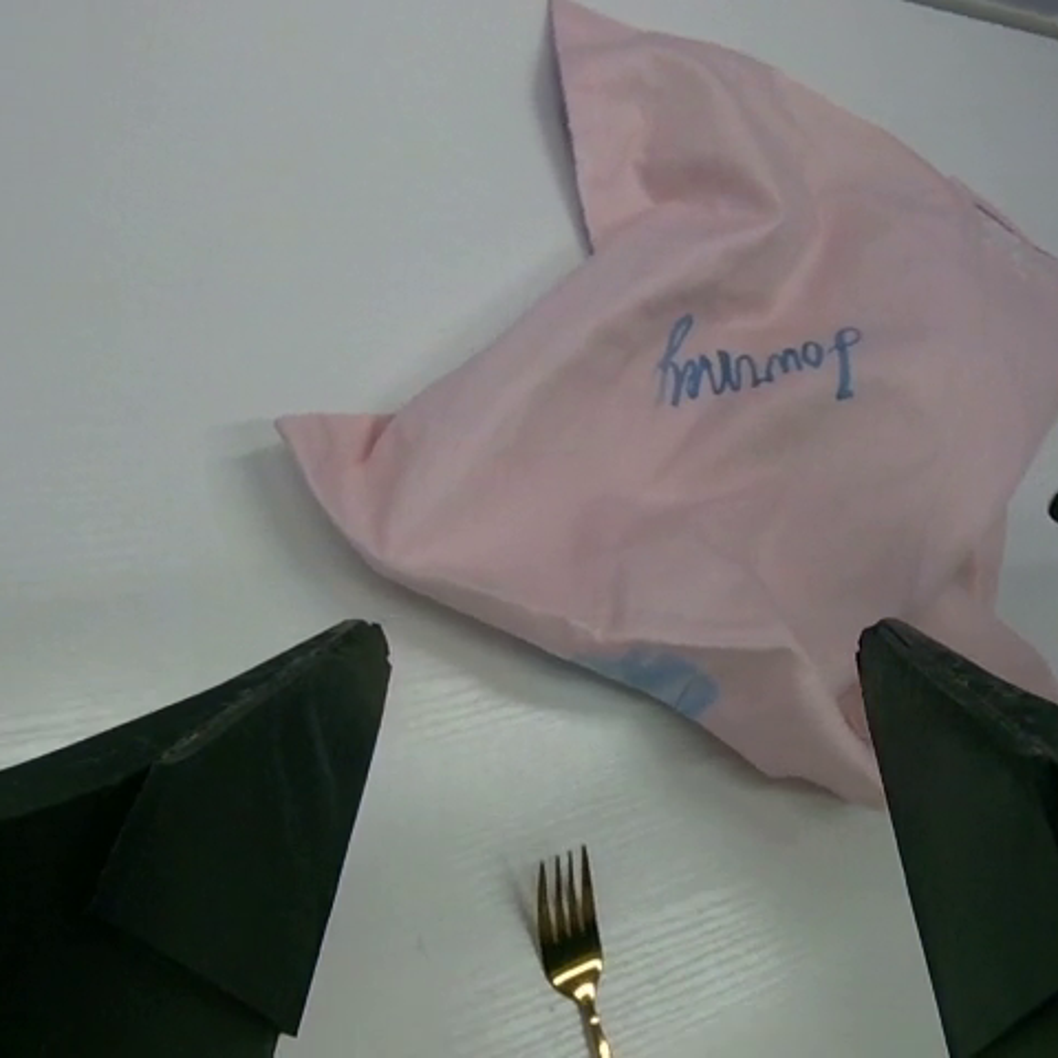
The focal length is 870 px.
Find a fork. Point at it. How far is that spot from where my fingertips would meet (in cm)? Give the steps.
Where the fingertips would meet: pixel (622, 635), depth ~ 14.9 cm
Fork: pixel (569, 937), depth ~ 32.4 cm
Ahead = object depth - fingertip depth = 32.4 - 14.9 = 17.5 cm
Right of the fingertips ~ -2.7 cm
Down from the fingertips ~ 13.3 cm
Distance = sqrt(ahead**2 + right**2 + down**2) = sqrt(17.5**2 + (-2.7)**2 + 13.3**2) = 22.1 cm
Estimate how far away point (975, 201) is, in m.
0.600
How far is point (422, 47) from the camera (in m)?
0.415
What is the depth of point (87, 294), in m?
0.310
